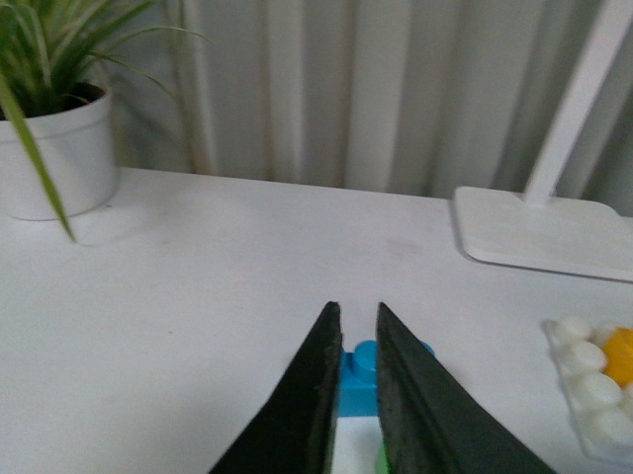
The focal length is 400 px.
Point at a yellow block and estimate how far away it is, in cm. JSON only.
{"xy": [618, 348], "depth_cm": 32.0}
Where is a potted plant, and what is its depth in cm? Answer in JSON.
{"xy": [41, 44], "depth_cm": 41.3}
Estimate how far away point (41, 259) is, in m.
0.43
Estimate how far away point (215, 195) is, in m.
0.57
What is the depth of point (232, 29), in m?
0.57
